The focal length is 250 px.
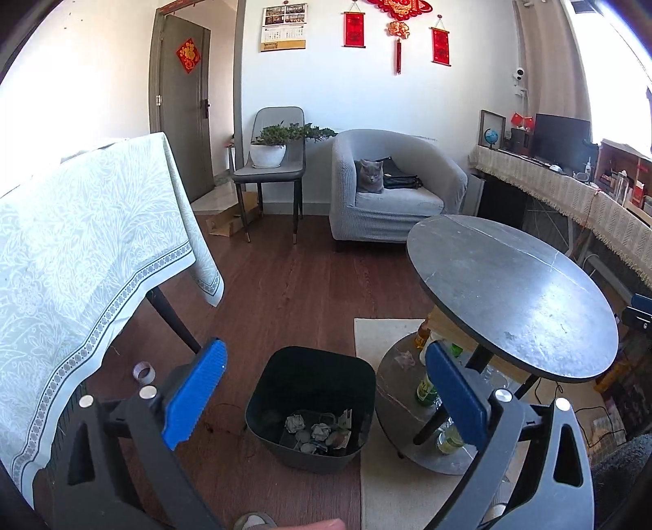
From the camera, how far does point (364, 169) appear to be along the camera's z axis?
110.8 centimetres

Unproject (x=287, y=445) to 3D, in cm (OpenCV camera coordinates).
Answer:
(-9.7, 47.0, 54.8)

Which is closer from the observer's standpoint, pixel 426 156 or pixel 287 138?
pixel 287 138

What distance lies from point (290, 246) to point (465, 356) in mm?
1193

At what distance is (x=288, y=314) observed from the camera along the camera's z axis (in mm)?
1002

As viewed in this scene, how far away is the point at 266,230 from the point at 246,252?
1.000 feet

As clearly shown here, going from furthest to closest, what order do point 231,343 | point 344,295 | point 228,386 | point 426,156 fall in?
point 426,156, point 344,295, point 231,343, point 228,386

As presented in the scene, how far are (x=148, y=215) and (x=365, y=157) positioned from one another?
1.398 meters

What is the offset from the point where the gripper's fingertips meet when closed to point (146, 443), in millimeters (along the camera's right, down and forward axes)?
(-49, 14, -87)

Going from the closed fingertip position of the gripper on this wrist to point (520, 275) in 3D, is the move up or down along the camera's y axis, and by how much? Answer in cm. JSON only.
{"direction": "up", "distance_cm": 2.6}

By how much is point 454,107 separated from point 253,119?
4.813ft

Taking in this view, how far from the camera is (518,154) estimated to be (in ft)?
4.304

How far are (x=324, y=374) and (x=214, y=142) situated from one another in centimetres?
288.9

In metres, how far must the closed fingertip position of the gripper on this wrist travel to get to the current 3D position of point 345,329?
0.833

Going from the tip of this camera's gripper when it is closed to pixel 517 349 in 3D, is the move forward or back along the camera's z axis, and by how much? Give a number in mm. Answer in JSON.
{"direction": "forward", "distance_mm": 76}

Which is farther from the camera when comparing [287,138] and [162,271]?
[287,138]

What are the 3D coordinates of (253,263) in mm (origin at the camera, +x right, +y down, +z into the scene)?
(-375, -32, 1304)

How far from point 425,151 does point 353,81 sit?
2.268 feet

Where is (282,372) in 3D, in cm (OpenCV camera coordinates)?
(-9.4, 22.9, 52.7)

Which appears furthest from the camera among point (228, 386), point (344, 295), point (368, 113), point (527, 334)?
point (368, 113)

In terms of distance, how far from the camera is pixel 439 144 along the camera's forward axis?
1.533 meters

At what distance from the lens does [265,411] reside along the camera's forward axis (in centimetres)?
47.3

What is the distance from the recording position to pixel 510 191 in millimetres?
1374

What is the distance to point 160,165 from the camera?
1.210 ft

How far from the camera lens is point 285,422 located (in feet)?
1.961

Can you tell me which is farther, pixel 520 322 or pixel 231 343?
pixel 231 343

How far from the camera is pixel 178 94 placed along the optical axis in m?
1.627
